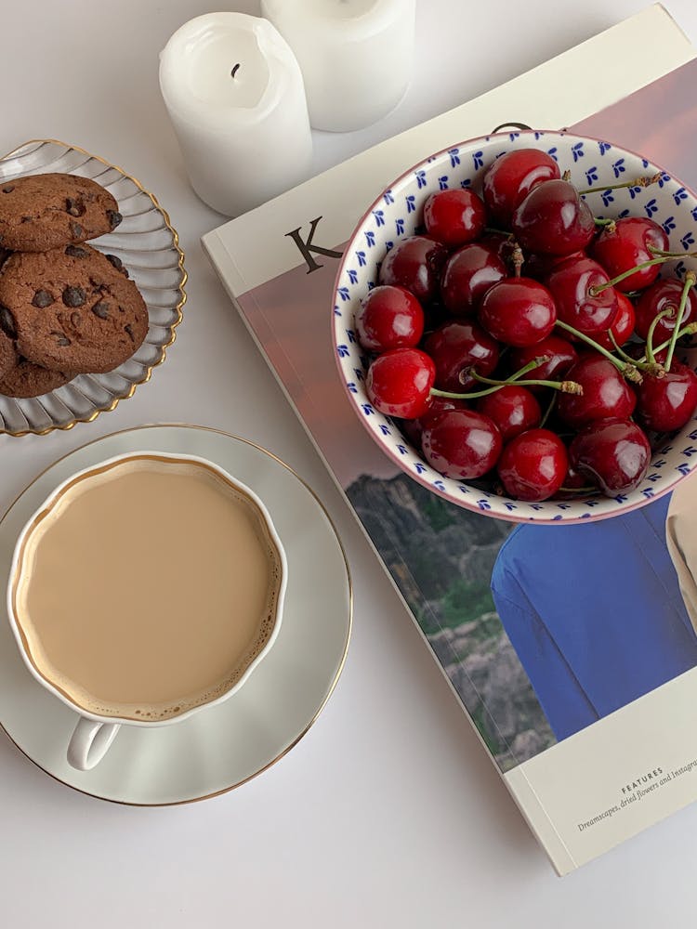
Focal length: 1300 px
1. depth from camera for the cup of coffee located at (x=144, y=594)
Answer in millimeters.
496
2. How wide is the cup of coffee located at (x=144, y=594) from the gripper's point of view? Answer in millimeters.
102
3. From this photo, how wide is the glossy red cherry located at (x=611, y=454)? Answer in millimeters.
27
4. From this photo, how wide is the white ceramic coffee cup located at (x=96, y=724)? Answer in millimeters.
95
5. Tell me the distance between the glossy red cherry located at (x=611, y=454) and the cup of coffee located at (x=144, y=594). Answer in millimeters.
183
